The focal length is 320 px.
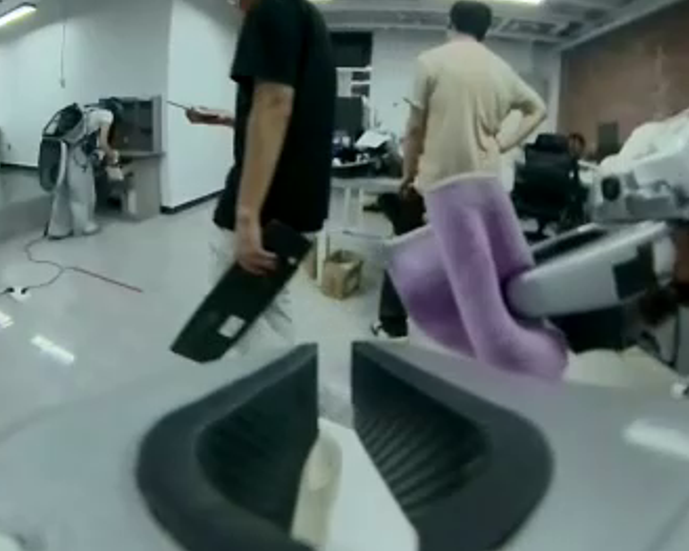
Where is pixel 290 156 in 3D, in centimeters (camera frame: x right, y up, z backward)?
(-13.0, 28.5, -72.2)

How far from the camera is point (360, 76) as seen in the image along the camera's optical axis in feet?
15.060

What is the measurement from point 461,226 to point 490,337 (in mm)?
60

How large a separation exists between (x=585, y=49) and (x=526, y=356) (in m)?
5.596

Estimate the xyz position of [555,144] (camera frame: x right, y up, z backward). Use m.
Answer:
(2.229, 1.244, -2.781)

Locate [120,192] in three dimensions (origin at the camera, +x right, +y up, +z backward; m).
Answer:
(-2.455, 0.793, -2.934)

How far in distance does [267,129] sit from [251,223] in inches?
8.49

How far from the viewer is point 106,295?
1793 mm

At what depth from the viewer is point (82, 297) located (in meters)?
1.722

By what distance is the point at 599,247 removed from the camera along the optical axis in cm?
15.1

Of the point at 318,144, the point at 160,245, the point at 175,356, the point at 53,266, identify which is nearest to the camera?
the point at 318,144

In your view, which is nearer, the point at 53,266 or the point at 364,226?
the point at 53,266

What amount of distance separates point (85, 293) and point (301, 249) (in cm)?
185.0

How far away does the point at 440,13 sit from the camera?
3.695 m

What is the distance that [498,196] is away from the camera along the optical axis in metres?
0.168

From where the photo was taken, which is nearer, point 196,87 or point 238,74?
point 238,74

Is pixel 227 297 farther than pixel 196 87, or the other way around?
pixel 196 87

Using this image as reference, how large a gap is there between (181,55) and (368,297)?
332.1 cm

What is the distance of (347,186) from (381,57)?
13.478ft

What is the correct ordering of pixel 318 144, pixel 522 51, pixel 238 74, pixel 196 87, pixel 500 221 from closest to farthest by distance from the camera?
1. pixel 500 221
2. pixel 238 74
3. pixel 318 144
4. pixel 196 87
5. pixel 522 51

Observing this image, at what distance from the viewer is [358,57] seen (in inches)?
176.38

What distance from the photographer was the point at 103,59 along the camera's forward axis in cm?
263.4

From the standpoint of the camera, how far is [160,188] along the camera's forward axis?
124.66 inches
